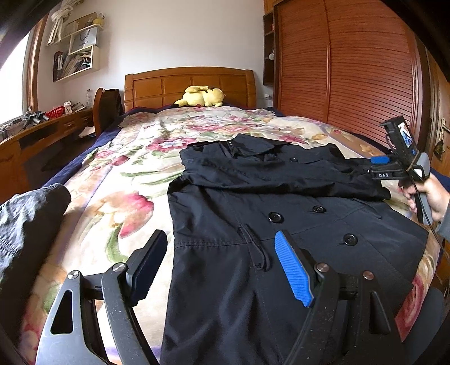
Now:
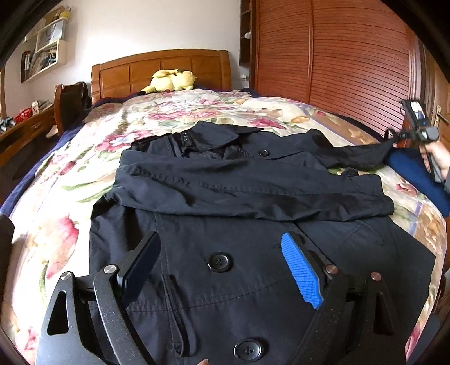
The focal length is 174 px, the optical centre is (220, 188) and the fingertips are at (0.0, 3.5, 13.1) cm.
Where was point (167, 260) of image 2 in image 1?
[240, 216]
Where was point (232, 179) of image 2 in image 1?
[274, 174]
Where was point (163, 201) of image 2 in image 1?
[229, 183]
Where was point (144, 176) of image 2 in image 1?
[212, 166]
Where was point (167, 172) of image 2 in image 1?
[228, 165]
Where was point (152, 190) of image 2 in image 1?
[220, 175]
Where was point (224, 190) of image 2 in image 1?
[270, 180]
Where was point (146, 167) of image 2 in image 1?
[212, 160]
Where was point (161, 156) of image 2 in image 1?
[219, 156]
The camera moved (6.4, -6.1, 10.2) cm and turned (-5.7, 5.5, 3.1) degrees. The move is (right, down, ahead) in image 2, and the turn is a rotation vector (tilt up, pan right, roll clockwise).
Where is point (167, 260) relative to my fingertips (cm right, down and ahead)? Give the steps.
Match in image 1: (240, 216)
Lens distortion: too large to triangulate
Estimated depth: about 16.7 cm
Right of the camera: about -5.6 cm
Down from the camera: about 7.6 cm
From the fingertips = (right, down, depth) - fingertips = (-5.6, 7.6, 16.7) - (0.0, 3.5, 13.1) = (-5.6, 4.1, 3.6) cm
If I closed now, would that point be between the fingertips? no
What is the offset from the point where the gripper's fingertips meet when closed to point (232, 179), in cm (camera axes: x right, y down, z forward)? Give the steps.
Match in image 1: (274, 174)
Lens distortion: small
Corrected for the turn = (274, 174) rotated by (5.7, -5.5, -3.1) degrees = (255, 154)
Shift in y = 154 - 179 = -25 px
Pixels from centre = 154 - 188 = -34 px
Depth = (focal length * move down - pixels from centre * move ahead) / shift = (174 * (-6.1) - (-34) * 10.2) / (-25) = (-1061.4 - (-346.8)) / (-25) = -714.6 / (-25) = 28.6 cm
Right of the camera = (x - centre x) * depth / focal length = (232 - 220) * 28.6 / 174 = 2.0 cm
Down from the camera = (y - centre y) * depth / focal length = (179 - 188) * 28.6 / 174 = -1.5 cm
From the fingertips = (right, down, depth) - fingertips = (2.0, -1.5, 28.6) - (0.0, 3.5, 13.1) = (2.0, -5.0, 15.5) cm
If I closed now, would that point be between the fingertips? no
